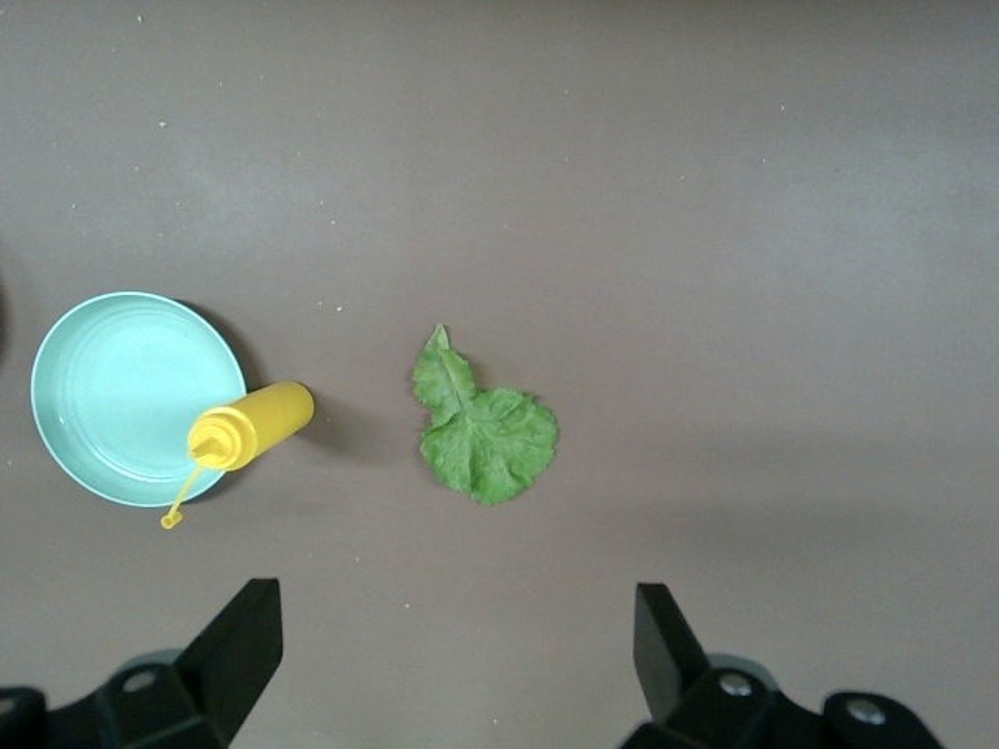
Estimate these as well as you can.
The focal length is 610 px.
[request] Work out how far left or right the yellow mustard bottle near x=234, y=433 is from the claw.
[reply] 6.8 inches to the left to line up with the yellow mustard bottle near x=234, y=433.
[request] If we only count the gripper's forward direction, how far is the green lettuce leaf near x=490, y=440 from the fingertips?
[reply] Close to 15.3 inches.
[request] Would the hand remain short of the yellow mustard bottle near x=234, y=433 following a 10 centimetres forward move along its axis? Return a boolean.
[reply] True
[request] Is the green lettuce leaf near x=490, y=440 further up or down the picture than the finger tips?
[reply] The green lettuce leaf near x=490, y=440 is further up in the picture.
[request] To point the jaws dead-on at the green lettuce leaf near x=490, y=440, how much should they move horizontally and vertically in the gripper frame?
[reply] The in-plane displacement from the gripper axis to the green lettuce leaf near x=490, y=440 amounts to 0.1 inches to the right and 1.7 inches down.
